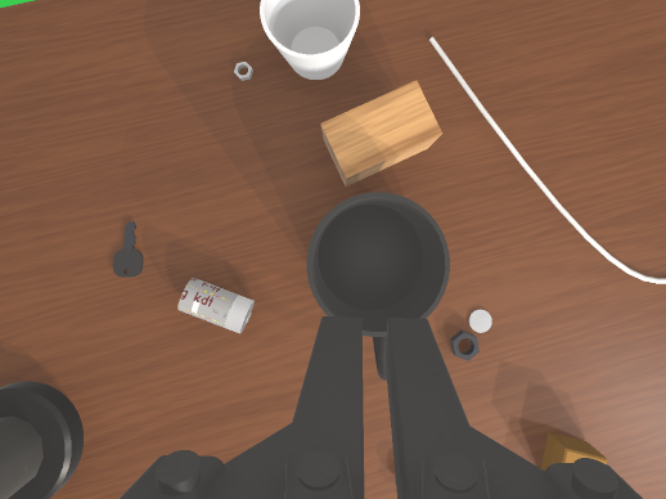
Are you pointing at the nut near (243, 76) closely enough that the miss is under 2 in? no
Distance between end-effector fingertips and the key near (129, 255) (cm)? approx. 34.6 cm
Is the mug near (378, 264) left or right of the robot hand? right
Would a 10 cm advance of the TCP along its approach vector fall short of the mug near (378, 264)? yes
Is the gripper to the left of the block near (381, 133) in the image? yes
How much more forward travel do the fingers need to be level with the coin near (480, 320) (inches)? approx. 10.5 in
